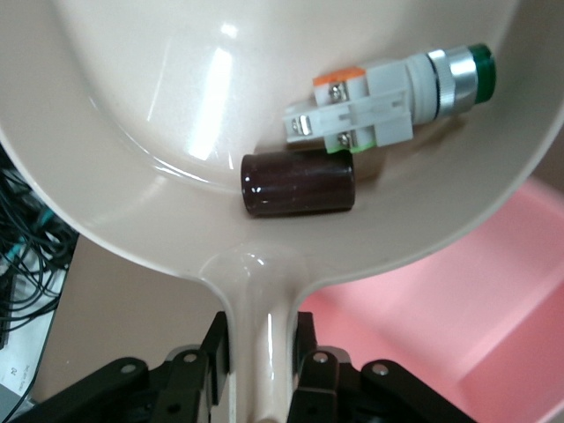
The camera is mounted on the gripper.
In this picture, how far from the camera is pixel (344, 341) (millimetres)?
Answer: The camera is 388 mm from pixel (344, 341).
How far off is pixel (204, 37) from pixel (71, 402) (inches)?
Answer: About 5.8 in, straight-line.
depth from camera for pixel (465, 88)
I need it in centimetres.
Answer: I'd say 13.6 cm.
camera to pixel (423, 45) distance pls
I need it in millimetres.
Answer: 143 mm.
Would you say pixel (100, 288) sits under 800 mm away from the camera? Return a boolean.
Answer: true
